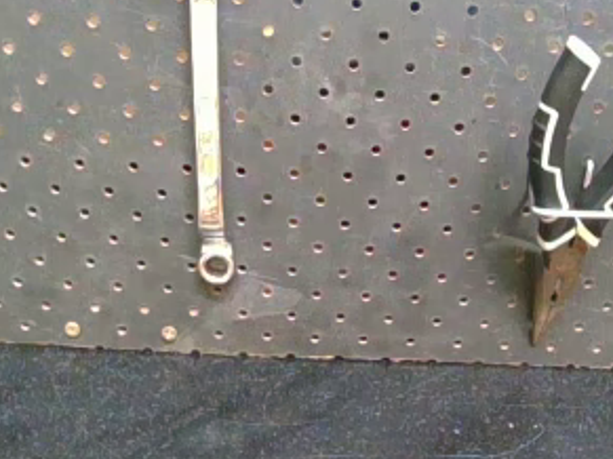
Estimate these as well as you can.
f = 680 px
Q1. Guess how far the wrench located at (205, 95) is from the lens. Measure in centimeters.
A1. 32.7 centimetres.

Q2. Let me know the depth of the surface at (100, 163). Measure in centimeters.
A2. 34.4 centimetres.

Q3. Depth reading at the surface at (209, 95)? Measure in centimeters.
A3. 32.7 centimetres.

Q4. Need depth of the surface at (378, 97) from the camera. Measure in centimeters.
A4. 32.7 centimetres.

